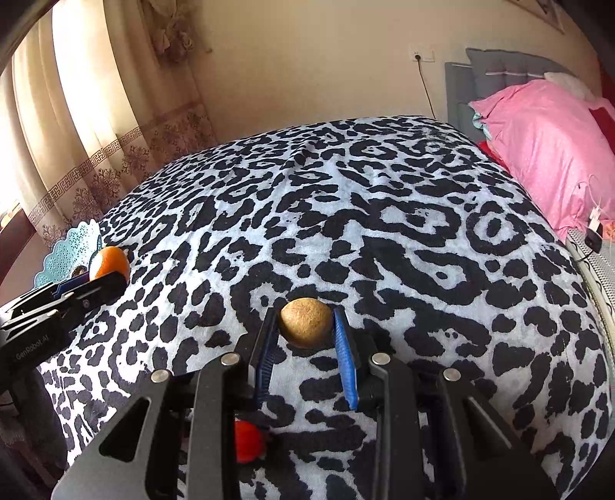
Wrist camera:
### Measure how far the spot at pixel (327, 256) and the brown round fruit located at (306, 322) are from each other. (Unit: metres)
about 0.093 m

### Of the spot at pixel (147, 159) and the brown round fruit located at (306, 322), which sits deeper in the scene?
the spot at pixel (147, 159)

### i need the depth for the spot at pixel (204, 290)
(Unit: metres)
about 0.201 m

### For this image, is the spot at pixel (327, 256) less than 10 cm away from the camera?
no

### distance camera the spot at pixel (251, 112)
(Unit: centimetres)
about 139.2 cm

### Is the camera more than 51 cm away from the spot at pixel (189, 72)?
yes

